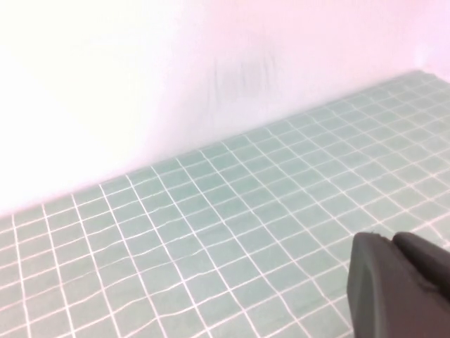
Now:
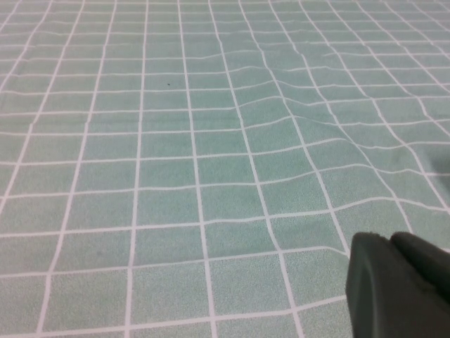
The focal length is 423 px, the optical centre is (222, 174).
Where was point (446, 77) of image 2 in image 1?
[297, 250]
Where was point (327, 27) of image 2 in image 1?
[190, 209]
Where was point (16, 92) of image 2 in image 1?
out of view
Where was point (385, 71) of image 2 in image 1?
[249, 259]
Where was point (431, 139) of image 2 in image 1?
out of view
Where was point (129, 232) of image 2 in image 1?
out of view
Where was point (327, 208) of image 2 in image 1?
out of view
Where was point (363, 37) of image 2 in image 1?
[223, 214]
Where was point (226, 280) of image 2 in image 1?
out of view
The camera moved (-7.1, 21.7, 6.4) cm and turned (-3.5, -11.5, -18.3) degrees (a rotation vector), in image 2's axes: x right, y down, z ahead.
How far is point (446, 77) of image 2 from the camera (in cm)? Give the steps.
Same point in image 1: (297, 250)
Lens distortion: small
Without the rotation = (297, 250) rotated by (3.5, 11.5, 18.3) degrees = (361, 261)
Parallax in y = 261 - 77 = 184 px
Pixels from centre = 261 - 174 = 87 px
Depth = (focal length · move down - pixels from centre · move ahead) / parallax = (423 · 21.7 - 87 · 6.4) / 184 = (9179.1 - 556.8) / 184 = 8622.3 / 184 = 46.9 cm
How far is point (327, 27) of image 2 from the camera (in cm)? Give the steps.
Same point in image 1: (190, 209)
Lens distortion: small
Without the rotation = (190, 209) rotated by (3.5, 11.5, 18.3) degrees = (268, 185)
Parallax in y = 185 - 27 = 158 px
Pixels from centre = 185 - 174 = 11 px
Depth = (focal length · move down - pixels from centre · move ahead) / parallax = (423 · 21.7 - 11 · 6.4) / 158 = (9179.1 - 70.4) / 158 = 9108.7 / 158 = 57.7 cm
